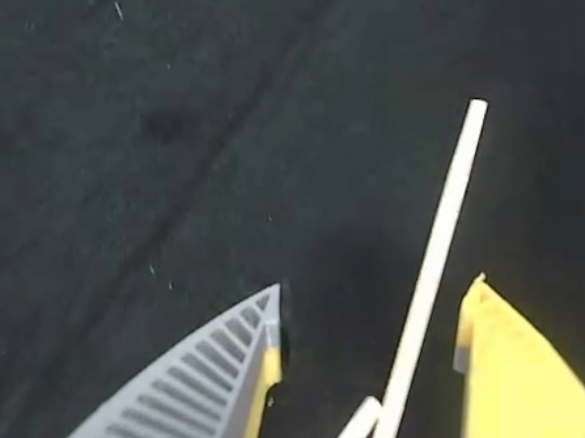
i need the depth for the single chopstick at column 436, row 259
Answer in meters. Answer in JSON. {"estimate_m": 0.176}
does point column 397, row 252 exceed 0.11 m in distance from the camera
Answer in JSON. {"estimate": true}
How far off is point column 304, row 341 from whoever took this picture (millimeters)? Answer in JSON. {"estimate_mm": 170}
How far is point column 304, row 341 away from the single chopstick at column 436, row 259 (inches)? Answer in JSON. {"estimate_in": 1.8}
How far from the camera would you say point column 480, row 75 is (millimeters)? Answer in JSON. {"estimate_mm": 175}
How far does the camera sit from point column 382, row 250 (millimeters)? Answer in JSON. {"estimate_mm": 173}
